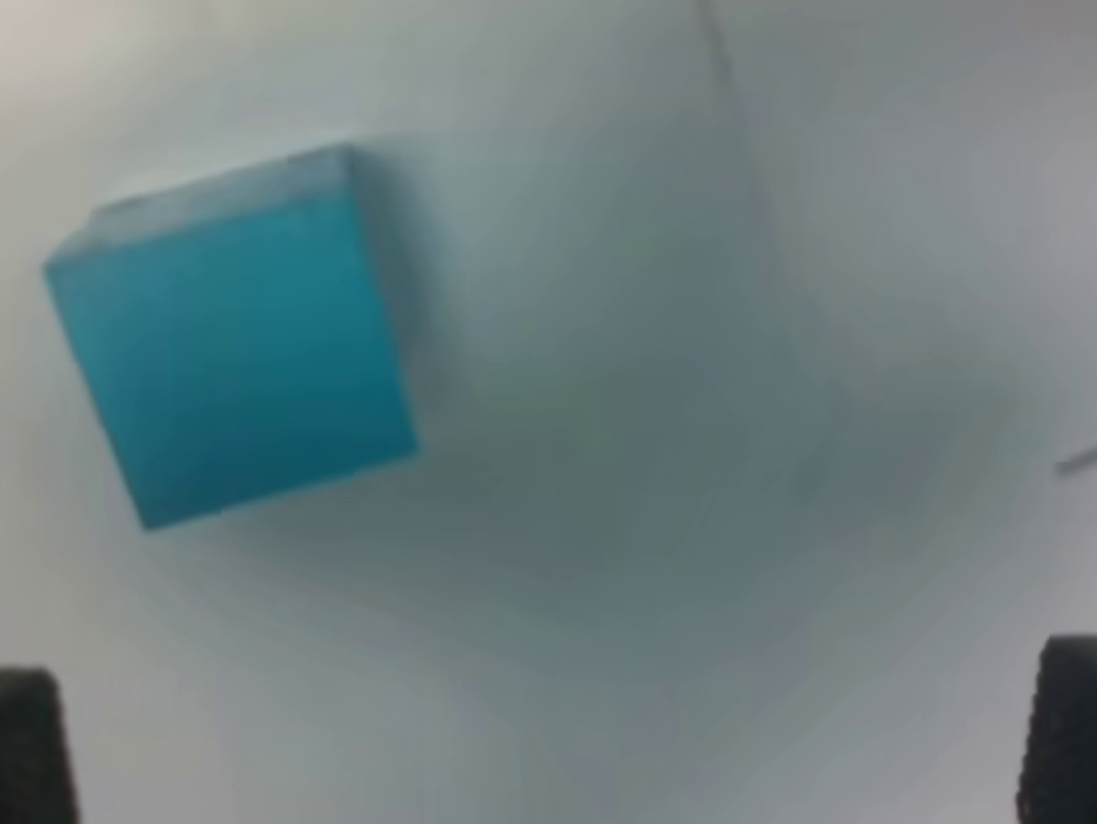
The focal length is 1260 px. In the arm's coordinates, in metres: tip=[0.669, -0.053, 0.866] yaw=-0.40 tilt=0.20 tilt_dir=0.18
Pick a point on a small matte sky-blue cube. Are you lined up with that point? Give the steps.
Small matte sky-blue cube: pixel (222, 311)
Going straight down, the gripper lands at: (396, 433)
Offset right in the picture ≈ -0.025 m
Offset up in the picture ≈ 0.026 m
Picture right, in the arm's axes = (cos(yaw), sin(yaw)) = (cos(-0.40), sin(-0.40)) = (0.921, -0.389)
Picture up, in the arm's axes = (-sin(yaw), cos(yaw)) = (0.389, 0.921)
Move = offset right × picture right + offset up × picture up = -0.025 × (0.921, -0.389) + 0.026 × (0.389, 0.921) = (-0.013, 0.034) m
Goal = tip + move = (0.669, -0.053) + (-0.013, 0.034) = (0.656, -0.019) m
Length of the move = √((-0.013)² + 0.034²) = 0.036 m
Lined up (within 0.02 m)? 0.036 ≥ 0.02, so no
